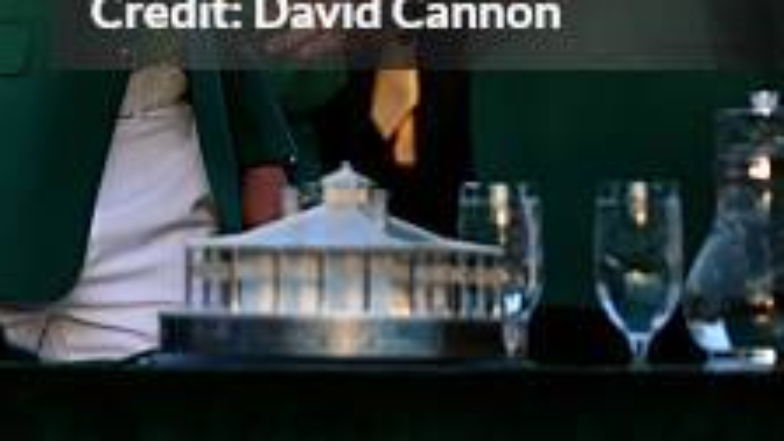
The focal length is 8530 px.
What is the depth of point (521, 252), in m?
8.437
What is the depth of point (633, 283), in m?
8.492
